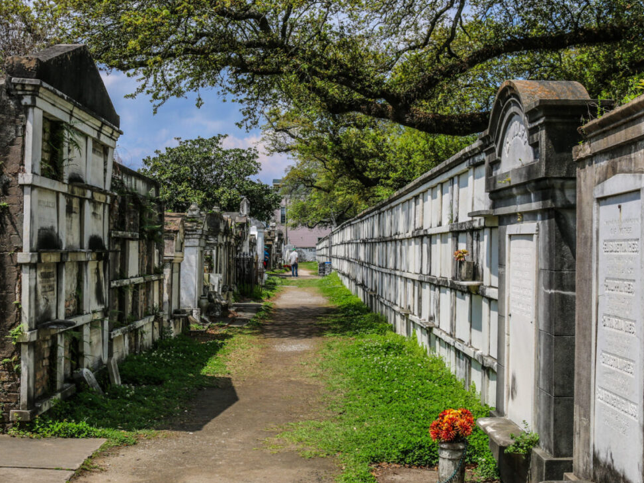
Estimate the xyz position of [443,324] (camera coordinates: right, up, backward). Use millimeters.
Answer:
(1693, -1152, -8270)

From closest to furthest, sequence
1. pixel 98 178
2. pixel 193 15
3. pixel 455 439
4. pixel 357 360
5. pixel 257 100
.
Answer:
pixel 455 439 < pixel 98 178 < pixel 357 360 < pixel 193 15 < pixel 257 100

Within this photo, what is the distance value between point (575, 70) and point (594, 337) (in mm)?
10071

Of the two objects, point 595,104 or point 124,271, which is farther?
point 124,271

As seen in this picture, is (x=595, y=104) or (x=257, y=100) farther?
(x=257, y=100)

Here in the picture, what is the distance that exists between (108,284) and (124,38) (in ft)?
21.6

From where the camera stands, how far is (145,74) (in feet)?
41.2

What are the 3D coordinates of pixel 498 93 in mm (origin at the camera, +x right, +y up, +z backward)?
(1532, 1280, -5161)

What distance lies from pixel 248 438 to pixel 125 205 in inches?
163

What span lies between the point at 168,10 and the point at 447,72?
17.6 feet

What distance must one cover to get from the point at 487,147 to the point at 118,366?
568cm

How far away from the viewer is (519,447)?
4.41 m

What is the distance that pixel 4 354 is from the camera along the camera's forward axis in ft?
18.5

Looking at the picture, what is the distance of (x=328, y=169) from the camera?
23.8 metres

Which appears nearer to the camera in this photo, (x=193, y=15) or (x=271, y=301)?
(x=193, y=15)

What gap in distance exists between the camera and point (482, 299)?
6492 mm

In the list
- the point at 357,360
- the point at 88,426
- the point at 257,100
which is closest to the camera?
the point at 88,426

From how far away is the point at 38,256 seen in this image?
18.8 feet

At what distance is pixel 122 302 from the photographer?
8561 mm

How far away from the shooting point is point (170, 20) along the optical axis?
1132 centimetres

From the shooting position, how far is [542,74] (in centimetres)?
1252

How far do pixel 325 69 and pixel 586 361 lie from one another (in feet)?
31.2

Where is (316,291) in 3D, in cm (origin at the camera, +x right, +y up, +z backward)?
(-25, -220, -2627)
